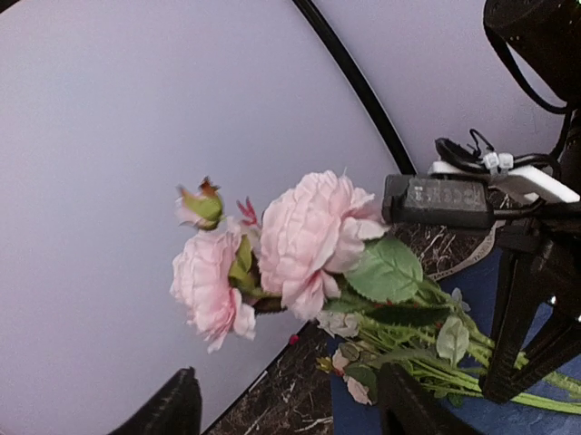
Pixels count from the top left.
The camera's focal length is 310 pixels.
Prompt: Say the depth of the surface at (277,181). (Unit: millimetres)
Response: 665 mm.

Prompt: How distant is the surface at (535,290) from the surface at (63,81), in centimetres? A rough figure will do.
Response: 69 cm.

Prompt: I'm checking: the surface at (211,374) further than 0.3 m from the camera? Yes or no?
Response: Yes.

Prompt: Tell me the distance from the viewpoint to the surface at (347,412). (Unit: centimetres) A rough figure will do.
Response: 42 cm.

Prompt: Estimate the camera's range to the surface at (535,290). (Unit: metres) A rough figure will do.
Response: 0.10 m.

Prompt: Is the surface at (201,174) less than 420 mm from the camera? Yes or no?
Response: No.

